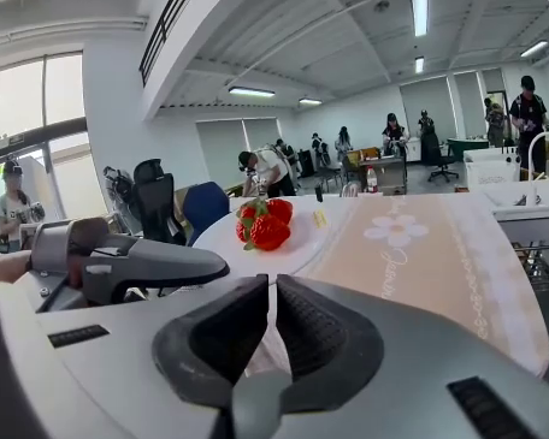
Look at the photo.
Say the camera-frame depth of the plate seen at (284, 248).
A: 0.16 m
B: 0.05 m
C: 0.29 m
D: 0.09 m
A: 0.16 m
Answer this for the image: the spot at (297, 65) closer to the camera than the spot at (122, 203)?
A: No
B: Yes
A: No
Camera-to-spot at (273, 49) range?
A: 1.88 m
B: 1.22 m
A: 1.88 m
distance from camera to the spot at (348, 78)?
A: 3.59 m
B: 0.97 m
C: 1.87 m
A: 3.59 m
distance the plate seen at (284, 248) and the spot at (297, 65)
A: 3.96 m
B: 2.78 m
A: 3.96 m
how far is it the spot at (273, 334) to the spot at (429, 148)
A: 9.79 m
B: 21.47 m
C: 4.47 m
C: 4.47 m
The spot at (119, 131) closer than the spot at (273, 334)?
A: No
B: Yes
A: No
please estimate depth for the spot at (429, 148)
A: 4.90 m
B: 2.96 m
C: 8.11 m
B: 2.96 m
